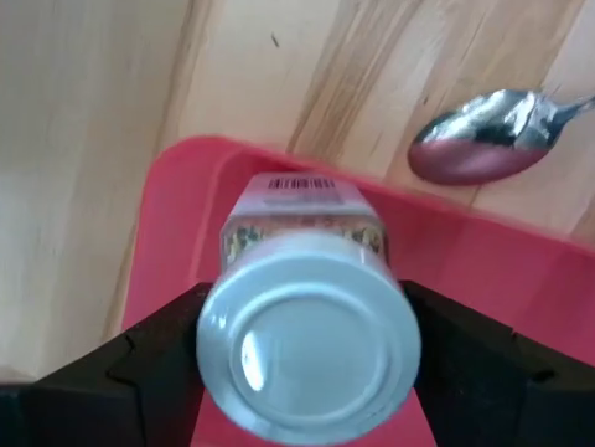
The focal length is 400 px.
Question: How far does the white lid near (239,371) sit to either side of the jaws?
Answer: It's 0.6 inches to the left.

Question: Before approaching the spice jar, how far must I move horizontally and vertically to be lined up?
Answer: Correction is 0.1 inches to the left and 1.0 inches up.

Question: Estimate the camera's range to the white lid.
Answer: I'd say 3.2 inches.

